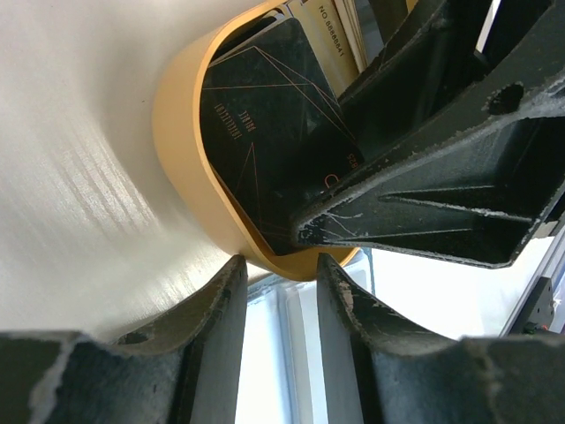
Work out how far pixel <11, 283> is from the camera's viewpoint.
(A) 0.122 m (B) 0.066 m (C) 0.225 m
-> A
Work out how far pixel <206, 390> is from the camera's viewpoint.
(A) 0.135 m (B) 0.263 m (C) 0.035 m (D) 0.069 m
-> D
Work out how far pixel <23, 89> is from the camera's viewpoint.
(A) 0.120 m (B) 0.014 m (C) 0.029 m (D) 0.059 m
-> A
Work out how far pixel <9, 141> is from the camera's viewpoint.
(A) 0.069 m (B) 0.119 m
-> B
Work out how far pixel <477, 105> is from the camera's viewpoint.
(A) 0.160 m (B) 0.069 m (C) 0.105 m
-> C
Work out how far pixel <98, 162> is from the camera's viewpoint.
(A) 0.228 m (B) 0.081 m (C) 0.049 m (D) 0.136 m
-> D
